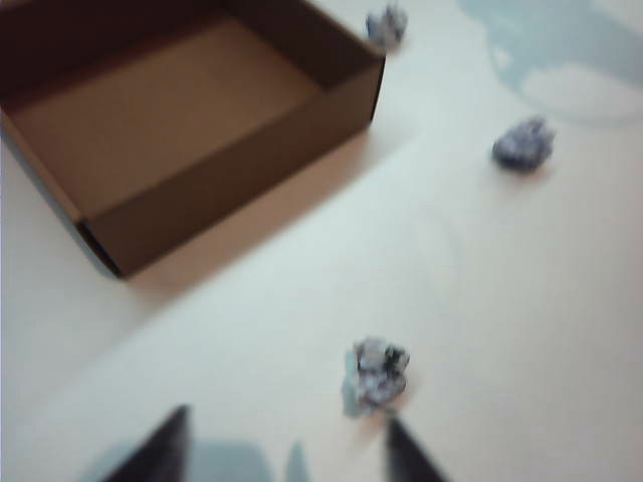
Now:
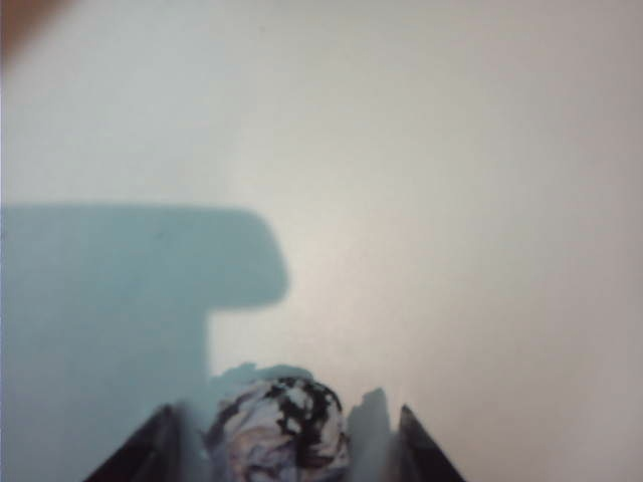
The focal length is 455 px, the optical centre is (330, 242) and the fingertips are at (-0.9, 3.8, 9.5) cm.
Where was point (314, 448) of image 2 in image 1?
[394, 365]
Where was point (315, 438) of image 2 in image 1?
[396, 360]
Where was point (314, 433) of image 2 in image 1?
[396, 359]
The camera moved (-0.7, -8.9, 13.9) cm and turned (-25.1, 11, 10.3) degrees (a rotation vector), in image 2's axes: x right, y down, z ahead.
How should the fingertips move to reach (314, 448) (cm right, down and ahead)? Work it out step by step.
In image 1: (394, 365)
Lens distortion: small
Without the rotation = (394, 365) rotated by (25.1, -11, -10.3) degrees = (307, 157)
Disparity in y = 157 − 448 = -291 px
Pixels from centre = 157 − 242 = -85 px
Depth = (focal length × move down − pixels from centre × move ahead) ÷ disparity = (455 × (-8.9) − (-85) × 13.9) ÷ (-291) = (-4049.5 − (-1181.5)) ÷ (-291) = -2868 ÷ (-291) = 9.9 cm
Right of the camera = (x − centre x) × depth ÷ focal length = (314 − 330) × 9.9 ÷ 455 = -0.3 cm
Down from the camera = (y − centre y) × depth ÷ focal length = (448 − 242) × 9.9 ÷ 455 = 4.5 cm
Offset = (right, down, depth) − fingertips = (-0.3, 4.5, 9.9) − (-0.9, 3.8, 9.5) = (0.6, 0.7, 0.4) cm
Would closing now pinch that exact spot? yes
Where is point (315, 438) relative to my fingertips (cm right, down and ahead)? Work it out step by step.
In image 1: (396, 360)
Lens distortion: small
Without the rotation = (396, 360) rotated by (25.1, -11, -10.3) degrees = (309, 152)
Disparity in y = 152 − 438 = -286 px
Pixels from centre = 152 − 242 = -90 px
Depth = (focal length × move down − pixels from centre × move ahead) ÷ disparity = (455 × (-8.9) − (-90) × 13.9) ÷ (-286) = (-4049.5 − (-1251)) ÷ (-286) = -2798.5 ÷ (-286) = 9.8 cm
Right of the camera = (x − centre x) × depth ÷ focal length = (315 − 330) × 9.8 ÷ 455 = -0.3 cm
Down from the camera = (y − centre y) × depth ÷ focal length = (438 − 242) × 9.8 ÷ 455 = 4.2 cm
Offset = (right, down, depth) − fingertips = (-0.3, 4.2, 9.8) − (-0.9, 3.8, 9.5) = (0.6, 0.4, 0.3) cm
Would closing now pinch that exact spot? yes
